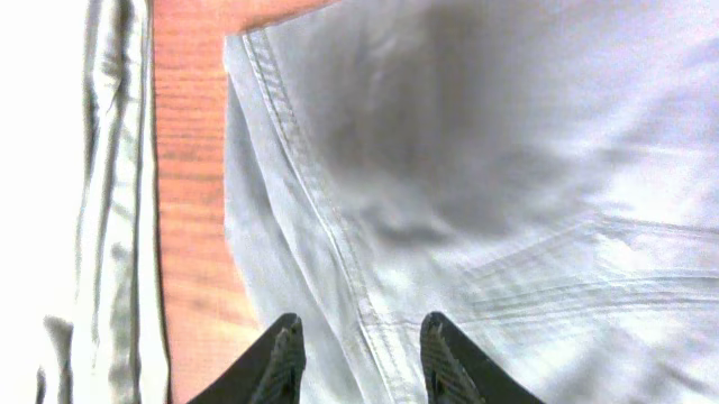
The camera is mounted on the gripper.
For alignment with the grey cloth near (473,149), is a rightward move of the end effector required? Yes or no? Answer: Yes.
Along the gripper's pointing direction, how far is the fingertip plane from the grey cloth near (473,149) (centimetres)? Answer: 10.4 cm.
